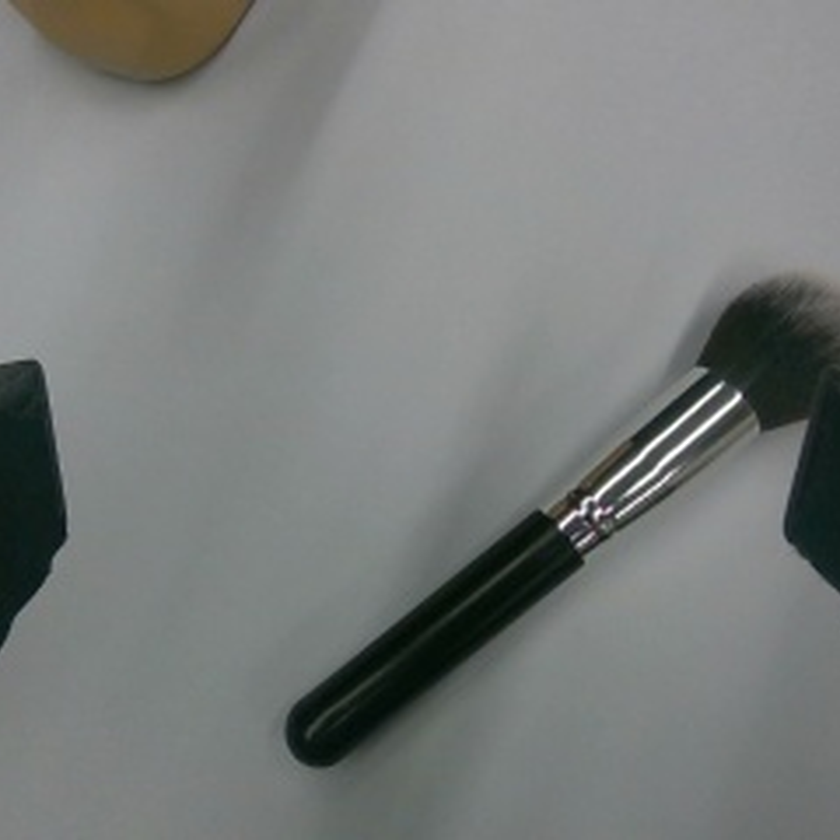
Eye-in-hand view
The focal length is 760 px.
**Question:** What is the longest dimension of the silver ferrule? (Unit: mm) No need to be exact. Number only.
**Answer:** 50

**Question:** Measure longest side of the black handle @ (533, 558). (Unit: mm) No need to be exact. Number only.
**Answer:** 80

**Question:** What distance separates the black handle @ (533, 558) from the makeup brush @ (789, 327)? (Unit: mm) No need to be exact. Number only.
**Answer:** 77

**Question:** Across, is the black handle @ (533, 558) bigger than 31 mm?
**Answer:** no

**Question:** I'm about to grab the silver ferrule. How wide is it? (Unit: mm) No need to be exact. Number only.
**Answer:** 16

